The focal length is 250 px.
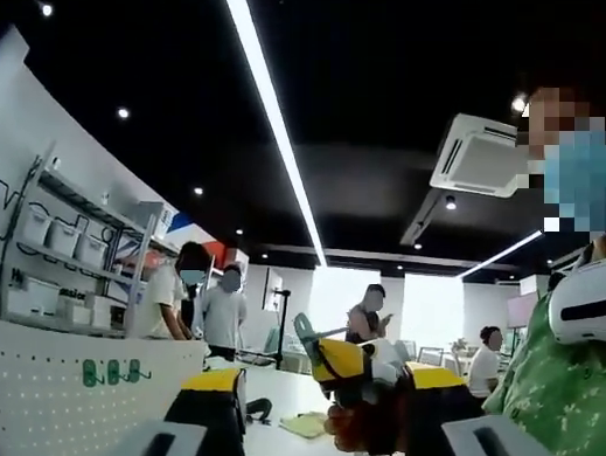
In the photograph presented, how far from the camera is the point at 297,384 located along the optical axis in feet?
4.83

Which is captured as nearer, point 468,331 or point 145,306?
point 145,306

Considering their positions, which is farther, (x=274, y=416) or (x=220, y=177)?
(x=220, y=177)

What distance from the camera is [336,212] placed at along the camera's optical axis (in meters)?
4.05

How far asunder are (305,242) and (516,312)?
173.62 inches

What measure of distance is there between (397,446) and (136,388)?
0.42 meters

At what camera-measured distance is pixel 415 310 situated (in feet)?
17.54

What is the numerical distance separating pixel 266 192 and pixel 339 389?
3.67 meters

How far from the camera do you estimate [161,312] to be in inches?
57.28

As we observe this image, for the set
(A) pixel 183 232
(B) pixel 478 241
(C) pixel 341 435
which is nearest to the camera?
(C) pixel 341 435

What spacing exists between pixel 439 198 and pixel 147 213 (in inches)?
150.36

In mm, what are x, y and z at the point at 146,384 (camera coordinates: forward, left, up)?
(318, 297, -273)

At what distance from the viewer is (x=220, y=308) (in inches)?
98.12

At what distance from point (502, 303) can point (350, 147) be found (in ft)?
20.19

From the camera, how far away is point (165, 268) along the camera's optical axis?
1.59 meters

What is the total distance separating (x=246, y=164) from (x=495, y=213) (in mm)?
3873

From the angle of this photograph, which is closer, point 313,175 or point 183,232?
point 313,175

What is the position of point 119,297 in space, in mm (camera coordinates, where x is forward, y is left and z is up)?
(2358, 2305, -780)

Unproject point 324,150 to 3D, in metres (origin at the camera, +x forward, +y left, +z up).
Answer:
(2.703, -0.228, 0.884)

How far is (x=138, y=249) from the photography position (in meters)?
2.76

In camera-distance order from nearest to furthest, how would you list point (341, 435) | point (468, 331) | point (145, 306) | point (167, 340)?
1. point (341, 435)
2. point (167, 340)
3. point (145, 306)
4. point (468, 331)

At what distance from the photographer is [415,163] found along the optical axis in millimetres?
2582

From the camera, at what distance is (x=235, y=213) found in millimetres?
4539
